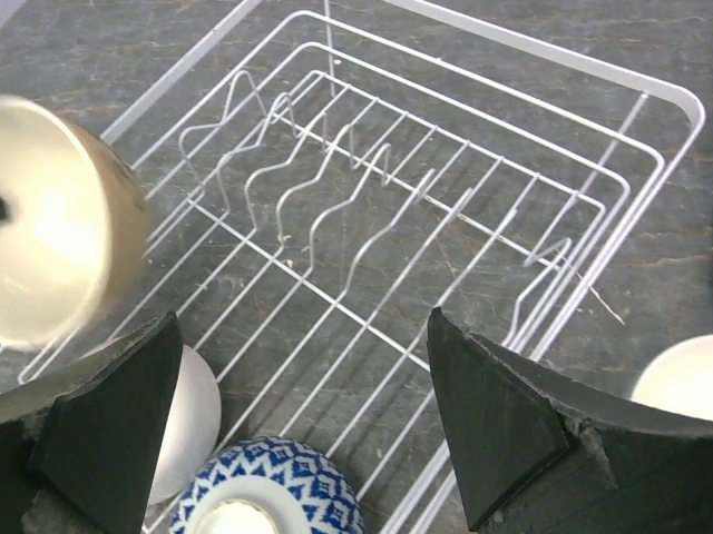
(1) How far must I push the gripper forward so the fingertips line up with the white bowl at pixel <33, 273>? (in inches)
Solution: 3.3 inches
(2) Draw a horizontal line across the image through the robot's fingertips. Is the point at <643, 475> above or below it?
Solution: Below
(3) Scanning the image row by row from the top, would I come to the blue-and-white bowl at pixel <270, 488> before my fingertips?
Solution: No
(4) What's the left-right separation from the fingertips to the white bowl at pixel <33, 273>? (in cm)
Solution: Left by 15.0 centimeters
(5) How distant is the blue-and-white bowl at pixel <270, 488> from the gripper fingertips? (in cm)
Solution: 14.4 centimeters
